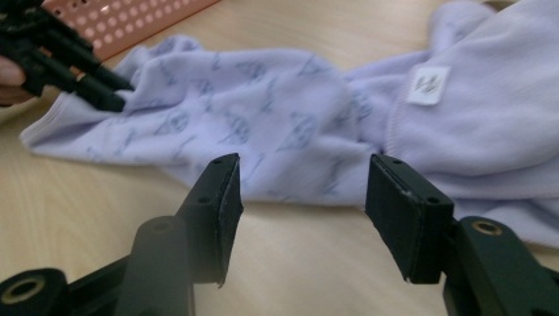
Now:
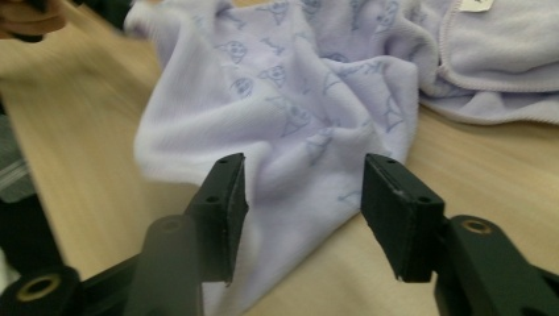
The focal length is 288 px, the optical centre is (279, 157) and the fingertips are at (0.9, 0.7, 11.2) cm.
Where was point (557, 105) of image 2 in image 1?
[514, 215]
